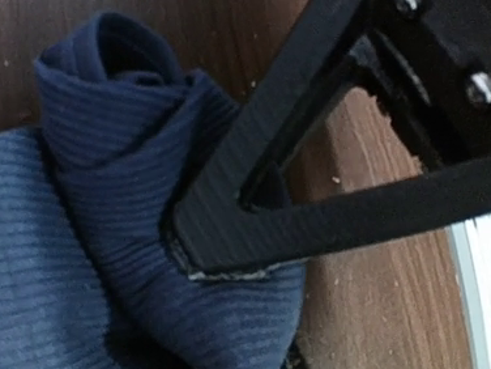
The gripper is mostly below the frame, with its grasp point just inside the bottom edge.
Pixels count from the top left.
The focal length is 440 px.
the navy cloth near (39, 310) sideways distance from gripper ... left 4 cm
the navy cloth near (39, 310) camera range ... 7 cm
